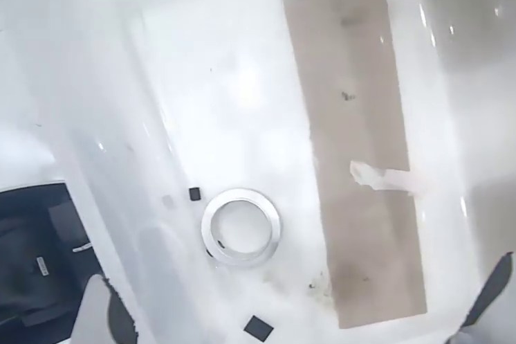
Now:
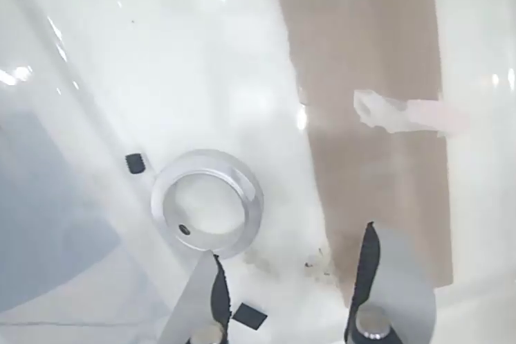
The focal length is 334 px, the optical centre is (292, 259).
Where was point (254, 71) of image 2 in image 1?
[284, 142]
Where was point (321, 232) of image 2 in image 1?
[323, 260]
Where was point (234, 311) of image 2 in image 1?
[245, 324]
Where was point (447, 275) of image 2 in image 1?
[422, 305]
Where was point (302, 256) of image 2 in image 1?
[307, 278]
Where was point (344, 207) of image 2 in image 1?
[341, 240]
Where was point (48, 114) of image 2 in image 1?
[142, 157]
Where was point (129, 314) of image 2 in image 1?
[160, 319]
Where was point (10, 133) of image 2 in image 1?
[111, 166]
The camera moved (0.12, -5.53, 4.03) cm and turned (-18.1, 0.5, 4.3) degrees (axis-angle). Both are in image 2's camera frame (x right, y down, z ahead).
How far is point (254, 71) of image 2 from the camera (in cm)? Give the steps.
In image 1: (284, 142)
Lens distortion: small
Corrected for the turn = (284, 142) rotated by (18.1, -0.5, -4.3) degrees = (264, 5)
Disparity in y = 5 − 71 = -66 px
Pixels from centre = 5 − 259 = -254 px
Depth = (focal length × move down − pixels from centre × move ahead) / disparity = (334 × (-5.53) − (-254) × 4.03) / (-66) = (-1847.02 − (-1023.62)) / (-66) = -823.4 / (-66) = 12.5 cm
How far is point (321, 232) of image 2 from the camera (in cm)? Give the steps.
In image 1: (323, 260)
Lens distortion: small
Corrected for the turn = (323, 260) rotated by (18.1, -0.5, -4.3) degrees = (317, 149)
Disparity in y = 149 − 232 = -83 px
Pixels from centre = 149 − 259 = -110 px
Depth = (focal length × move down − pixels from centre × move ahead) / disparity = (334 × (-5.53) − (-110) × 4.03) / (-83) = (-1847.02 − (-443.3)) / (-83) = -1403.72 / (-83) = 16.9 cm
